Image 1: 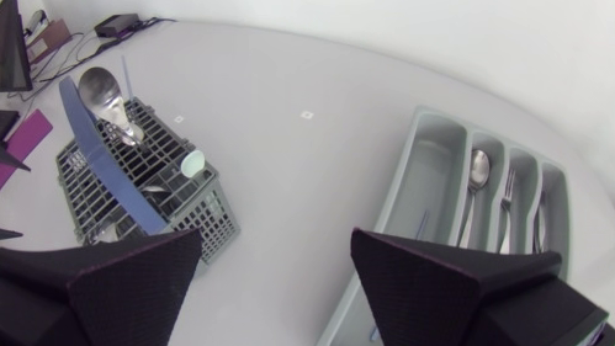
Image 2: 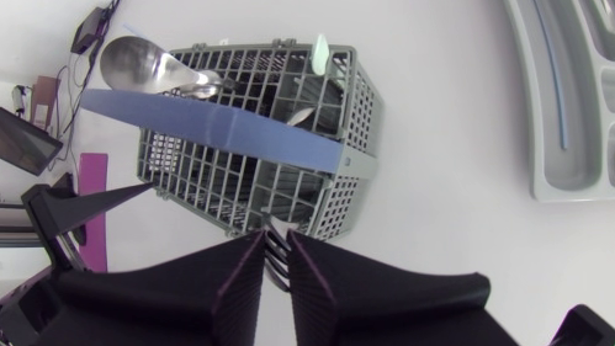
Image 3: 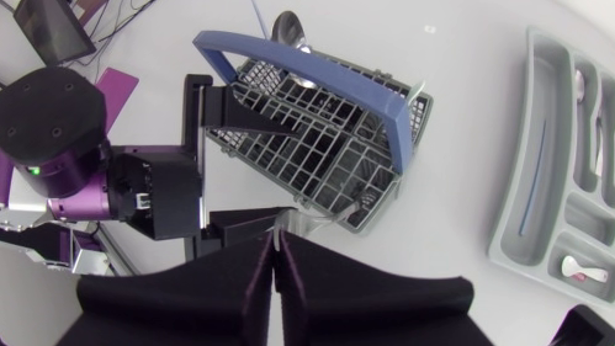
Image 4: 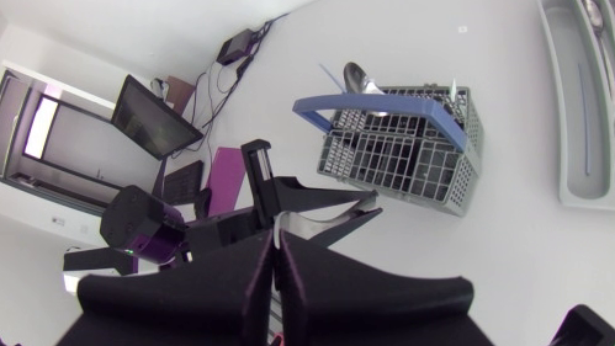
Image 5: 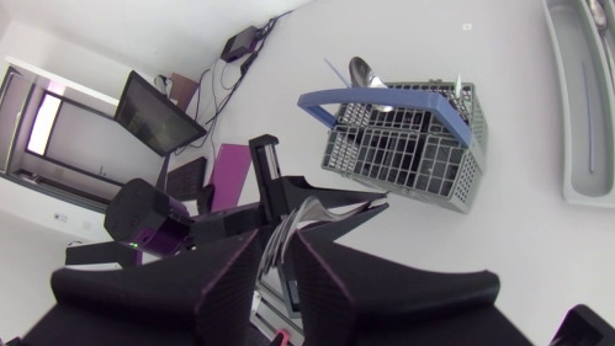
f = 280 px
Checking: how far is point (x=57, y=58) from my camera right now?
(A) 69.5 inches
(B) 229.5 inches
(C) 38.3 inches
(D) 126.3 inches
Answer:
A
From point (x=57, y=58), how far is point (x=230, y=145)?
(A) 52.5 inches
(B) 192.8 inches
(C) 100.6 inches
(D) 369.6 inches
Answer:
C
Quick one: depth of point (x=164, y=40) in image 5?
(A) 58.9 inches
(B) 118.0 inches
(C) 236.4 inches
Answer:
A
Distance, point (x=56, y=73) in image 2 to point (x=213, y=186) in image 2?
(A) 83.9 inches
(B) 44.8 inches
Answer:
A
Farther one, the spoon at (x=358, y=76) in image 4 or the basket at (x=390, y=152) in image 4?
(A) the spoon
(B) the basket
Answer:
B
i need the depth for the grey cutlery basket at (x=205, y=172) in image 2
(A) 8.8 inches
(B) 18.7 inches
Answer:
A
